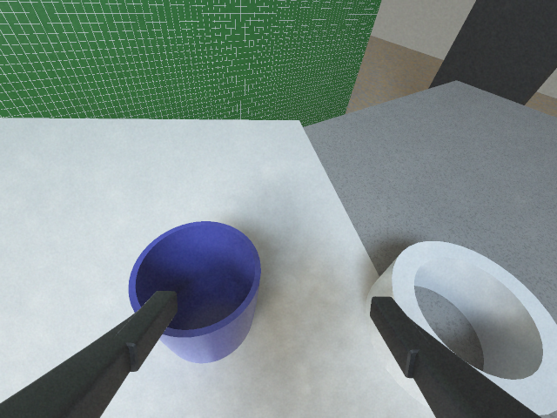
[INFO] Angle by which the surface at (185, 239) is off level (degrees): 89
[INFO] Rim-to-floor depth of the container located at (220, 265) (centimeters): 6.4
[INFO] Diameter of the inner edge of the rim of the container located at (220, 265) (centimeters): 6.3
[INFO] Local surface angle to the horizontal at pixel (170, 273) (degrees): 88
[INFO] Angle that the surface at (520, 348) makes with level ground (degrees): 90
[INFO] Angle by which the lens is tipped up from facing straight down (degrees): 43
